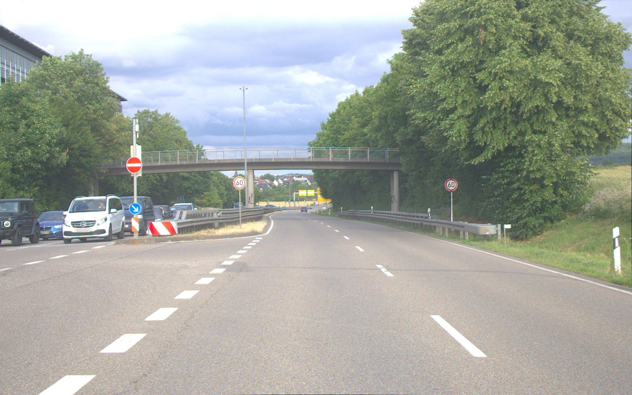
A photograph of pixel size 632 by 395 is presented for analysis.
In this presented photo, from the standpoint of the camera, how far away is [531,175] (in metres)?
45.7

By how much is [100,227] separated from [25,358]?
3458 centimetres

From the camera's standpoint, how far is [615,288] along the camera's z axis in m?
19.9

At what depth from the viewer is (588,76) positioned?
1753 inches

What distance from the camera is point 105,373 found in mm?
10043

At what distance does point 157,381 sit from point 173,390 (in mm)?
405

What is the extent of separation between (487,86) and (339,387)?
39.3 m

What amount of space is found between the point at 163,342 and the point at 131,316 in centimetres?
283

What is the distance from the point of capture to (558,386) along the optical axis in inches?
375

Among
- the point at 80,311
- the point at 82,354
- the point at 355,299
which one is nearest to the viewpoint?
the point at 82,354

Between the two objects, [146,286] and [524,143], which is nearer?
[146,286]

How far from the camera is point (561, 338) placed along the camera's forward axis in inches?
500

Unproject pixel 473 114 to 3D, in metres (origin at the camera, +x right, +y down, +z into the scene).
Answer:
(6.48, -3.17, 45.71)

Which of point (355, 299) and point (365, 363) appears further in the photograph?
point (355, 299)

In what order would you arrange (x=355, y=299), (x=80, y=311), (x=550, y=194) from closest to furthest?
(x=80, y=311) → (x=355, y=299) → (x=550, y=194)

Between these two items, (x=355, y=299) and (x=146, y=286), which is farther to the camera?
(x=146, y=286)

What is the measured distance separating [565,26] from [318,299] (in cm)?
3218

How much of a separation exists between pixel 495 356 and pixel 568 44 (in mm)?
36698

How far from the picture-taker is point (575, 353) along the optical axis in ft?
37.7

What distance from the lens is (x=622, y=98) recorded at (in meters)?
44.2

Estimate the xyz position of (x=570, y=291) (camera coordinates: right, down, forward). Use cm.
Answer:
(435, 165, 1913)

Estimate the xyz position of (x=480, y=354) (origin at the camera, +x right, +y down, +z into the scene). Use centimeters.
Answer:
(168, 162, 1143)

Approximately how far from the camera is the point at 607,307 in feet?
53.8
